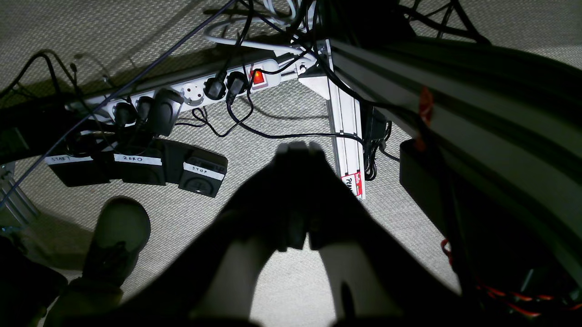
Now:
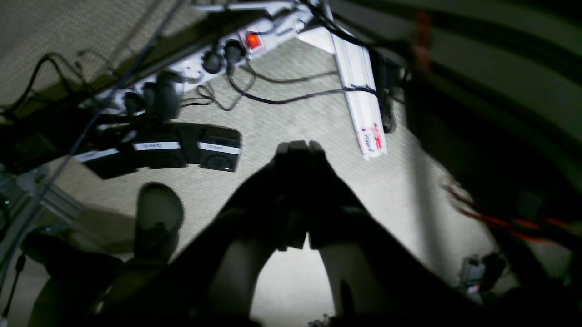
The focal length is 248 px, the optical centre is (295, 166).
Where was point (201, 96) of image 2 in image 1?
[194, 118]
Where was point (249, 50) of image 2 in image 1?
[252, 84]
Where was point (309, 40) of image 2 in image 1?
[308, 84]
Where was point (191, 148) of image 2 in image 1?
[173, 167]
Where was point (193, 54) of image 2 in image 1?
[197, 78]
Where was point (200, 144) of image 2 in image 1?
[183, 165]
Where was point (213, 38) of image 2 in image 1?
[220, 68]
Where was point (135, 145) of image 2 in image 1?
[114, 156]
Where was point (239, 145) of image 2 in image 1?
[224, 171]
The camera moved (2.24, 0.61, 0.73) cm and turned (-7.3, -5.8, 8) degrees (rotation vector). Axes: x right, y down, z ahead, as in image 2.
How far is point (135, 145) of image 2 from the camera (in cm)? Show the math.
Same point in image 1: (114, 156)
Lens distortion: small
Without the rotation = (114, 156) rotated by (7.3, 5.8, -8) degrees = (147, 148)
Parallax in x = 147 - 135 = 12 px
Pixels from centre = 147 - 295 = -148 px
Depth = (focal length * move right - pixels from centre * move ahead) / parallax = (248 * 2.24 - (-148) * 0.73) / 12 = (555.52 - (-108.04)) / 12 = 663.56 / 12 = 55.3 cm
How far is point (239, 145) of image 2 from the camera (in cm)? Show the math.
Same point in image 1: (224, 171)
Lens distortion: small
Without the rotation = (224, 171) rotated by (7.3, 5.8, -8) degrees = (249, 148)
Parallax in x = 249 - 239 = 10 px
Pixels from centre = 249 - 295 = -46 px
Depth = (focal length * move right - pixels from centre * move ahead) / parallax = (248 * 2.24 - (-46) * 0.73) / 10 = (555.52 - (-33.58)) / 10 = 589.1 / 10 = 58.9 cm
